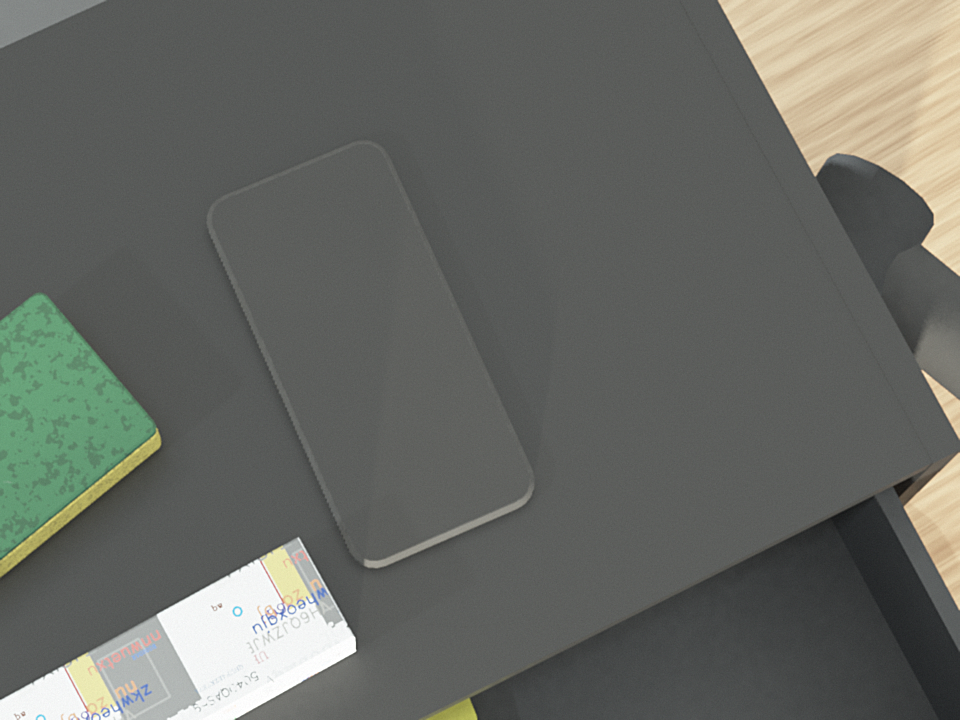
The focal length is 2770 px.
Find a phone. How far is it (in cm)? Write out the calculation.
Position in the image: (370, 353)
Opposite edges: (290, 168), (452, 536)
Span in pixels = sqrt((452 - 290)^2 + (536 - 168)^2) = 402 px
True span ≈ 15.8 cm
Distance = focal length * true span / span in pixels = 2770 * 15.8 / 402 = 108.9 cm
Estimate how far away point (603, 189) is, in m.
1.091
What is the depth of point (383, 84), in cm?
109.7
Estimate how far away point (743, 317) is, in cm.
108.0
